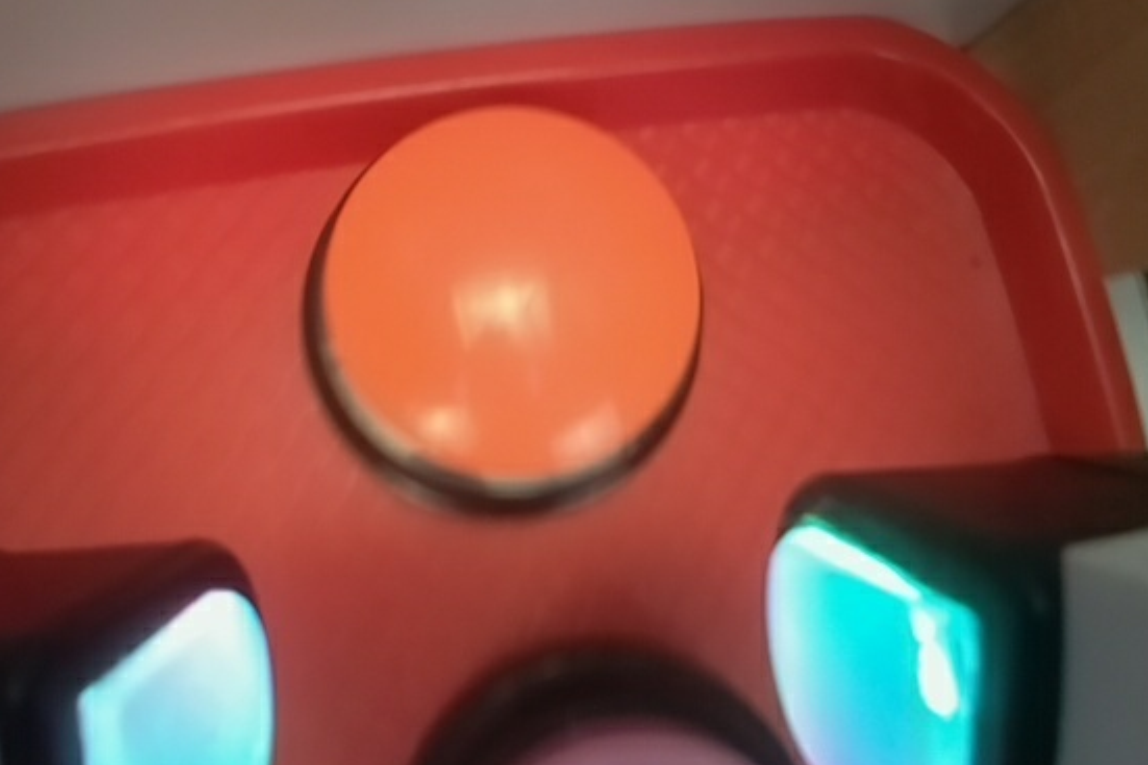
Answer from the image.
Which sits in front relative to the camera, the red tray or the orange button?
The orange button
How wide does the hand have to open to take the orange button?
73 millimeters
